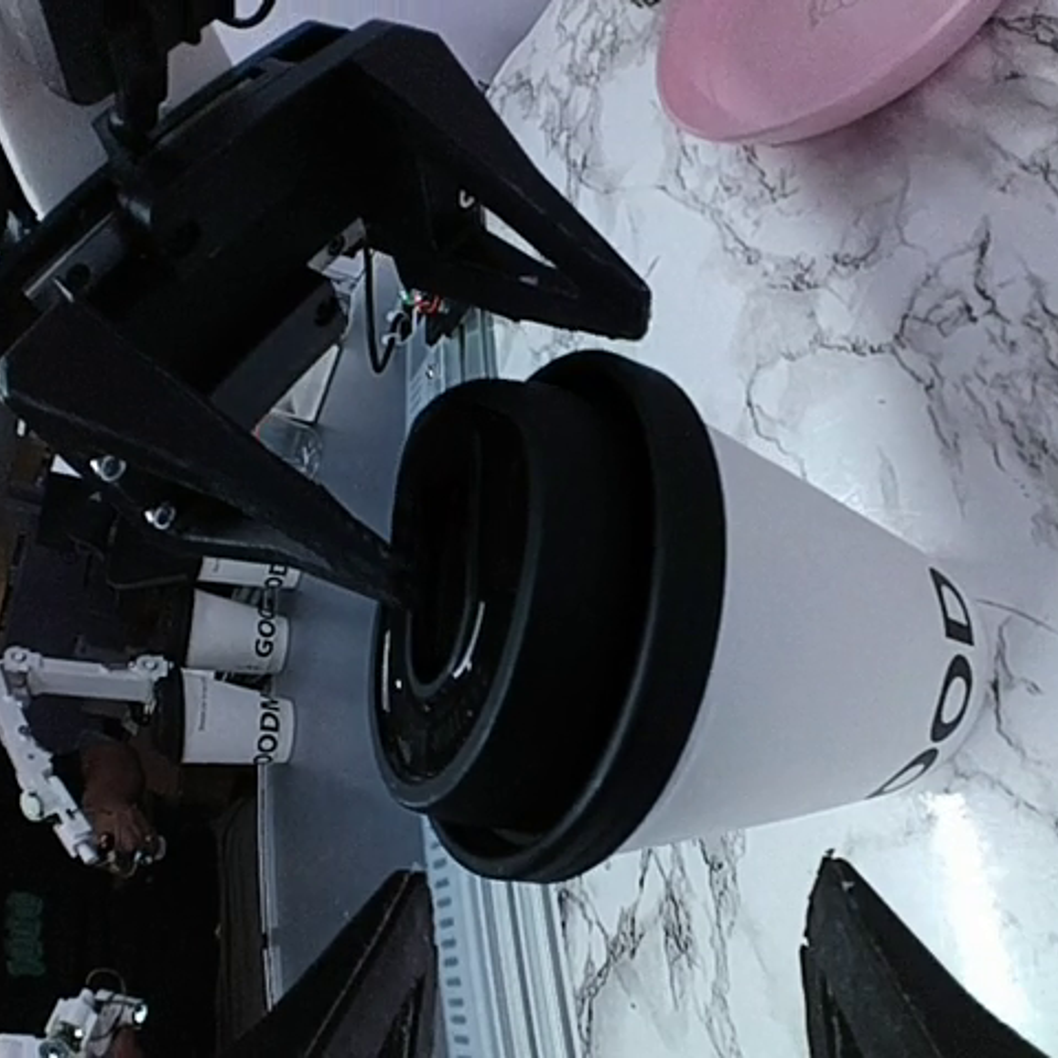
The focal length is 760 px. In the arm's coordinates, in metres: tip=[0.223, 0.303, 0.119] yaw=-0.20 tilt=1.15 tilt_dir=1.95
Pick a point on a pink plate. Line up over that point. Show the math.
Pink plate: at (765, 71)
Spot straight below the gripper: (973, 852)
Offset right in the picture ≈ -0.014 m
Offset up in the picture ≈ 0.297 m
Picture right, in the arm's axes = (cos(yaw), sin(yaw)) = (cos(-0.20), sin(-0.20)) = (0.980, -0.199)
Picture up, in the arm's axes = (-sin(yaw), cos(yaw)) = (0.199, 0.980)
Move = offset right * picture right + offset up * picture up = -0.014 * (0.980, -0.199) + 0.297 * (0.199, 0.980) = (0.045, 0.294) m
New position = tip + move = (0.223, 0.303) + (0.045, 0.294) = (0.268, 0.597) m
Length of the move = sqrt(0.045^2 + 0.294^2) = 0.297 m
Lined up before moving (within 0.02 m)? 0.297 >= 0.02, so no
